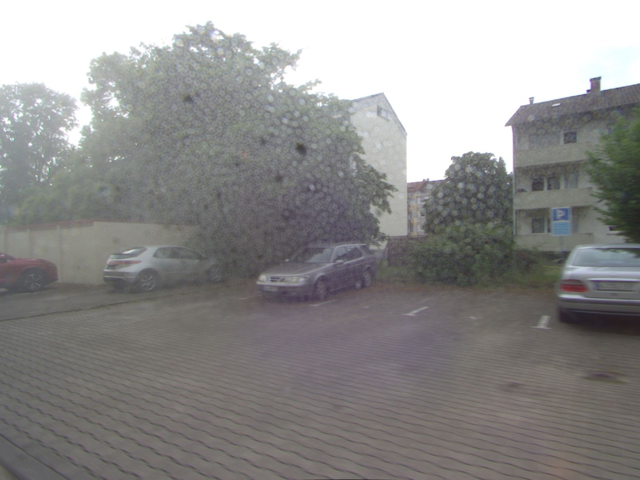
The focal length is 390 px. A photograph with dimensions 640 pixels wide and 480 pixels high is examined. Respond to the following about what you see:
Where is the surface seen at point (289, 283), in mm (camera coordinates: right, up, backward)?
(-771, -1045, -9980)

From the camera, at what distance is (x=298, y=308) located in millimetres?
9125

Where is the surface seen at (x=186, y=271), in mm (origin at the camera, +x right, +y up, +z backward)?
(-4611, -1036, -13926)

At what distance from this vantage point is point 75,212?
2438 cm

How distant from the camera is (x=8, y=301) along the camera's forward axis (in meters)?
11.7

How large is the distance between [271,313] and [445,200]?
1861 inches

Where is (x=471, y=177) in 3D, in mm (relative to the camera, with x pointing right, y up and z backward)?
(19703, 7842, -50141)

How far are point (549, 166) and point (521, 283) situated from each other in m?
18.1

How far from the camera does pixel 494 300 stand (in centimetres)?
938

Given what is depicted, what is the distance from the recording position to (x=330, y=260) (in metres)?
11.0

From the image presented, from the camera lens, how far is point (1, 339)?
6.84 metres

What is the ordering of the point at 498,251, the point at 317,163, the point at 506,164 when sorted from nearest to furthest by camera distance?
the point at 498,251 → the point at 317,163 → the point at 506,164

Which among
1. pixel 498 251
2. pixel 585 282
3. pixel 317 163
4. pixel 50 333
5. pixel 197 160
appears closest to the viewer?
pixel 585 282

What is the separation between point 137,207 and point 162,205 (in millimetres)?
5828

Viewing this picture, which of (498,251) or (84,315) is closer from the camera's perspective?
(84,315)

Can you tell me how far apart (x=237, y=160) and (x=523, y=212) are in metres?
21.6

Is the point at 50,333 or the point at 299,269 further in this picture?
the point at 299,269

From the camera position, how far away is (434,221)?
5120 cm

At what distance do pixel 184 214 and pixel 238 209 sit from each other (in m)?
3.25

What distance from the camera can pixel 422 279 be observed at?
1322 cm

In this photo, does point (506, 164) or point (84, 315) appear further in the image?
point (506, 164)

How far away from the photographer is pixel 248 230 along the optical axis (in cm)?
1690

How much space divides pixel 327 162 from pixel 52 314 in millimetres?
9413
